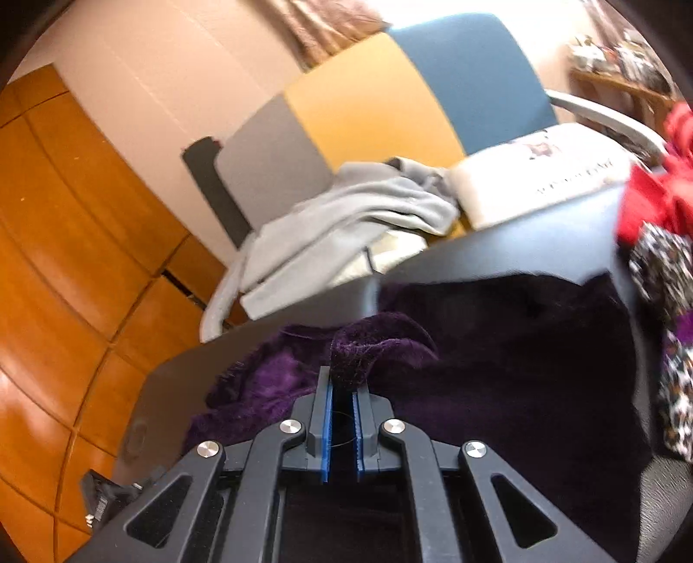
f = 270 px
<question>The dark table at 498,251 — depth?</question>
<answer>Approximately 0.247 m.</answer>
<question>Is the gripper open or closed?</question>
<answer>The gripper is nearly closed, with its two jaws close together at the purple fabric.</answer>
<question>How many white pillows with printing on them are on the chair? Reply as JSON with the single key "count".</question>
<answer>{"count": 1}</answer>
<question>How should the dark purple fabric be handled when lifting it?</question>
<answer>Pinch a fold of it firmly and lift slowly so the soft fabric doesn't slip or drag other things along.</answer>
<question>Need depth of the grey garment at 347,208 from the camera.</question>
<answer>Approximately 0.605 m.</answer>
